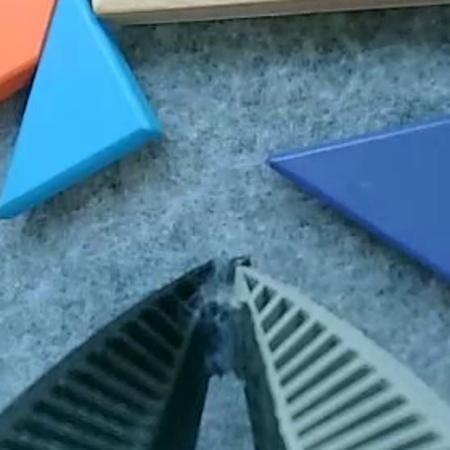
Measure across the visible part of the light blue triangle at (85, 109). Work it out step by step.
True size ≈ 2.5 cm
Edge pixels: (31, 93), (159, 131)
Apparent size = √((159 - 31)² + (131 - 93)²) = 134 px
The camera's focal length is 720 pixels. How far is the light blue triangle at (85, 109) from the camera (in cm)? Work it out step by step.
Depth = focal length · true size / apparent size = 720 · 2.5 / 134 = 13.4 cm
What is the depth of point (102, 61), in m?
0.132
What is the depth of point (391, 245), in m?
0.122
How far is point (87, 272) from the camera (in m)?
0.140
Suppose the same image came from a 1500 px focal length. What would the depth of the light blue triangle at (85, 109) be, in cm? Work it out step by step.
Depth = focal length · true size / apparent size = 1500 · 2.5 / 134 = 28.0 cm
